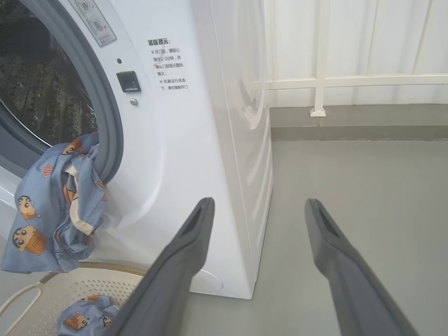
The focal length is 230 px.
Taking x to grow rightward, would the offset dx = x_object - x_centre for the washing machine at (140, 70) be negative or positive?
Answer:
negative
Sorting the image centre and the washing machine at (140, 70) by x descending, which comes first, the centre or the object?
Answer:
the centre
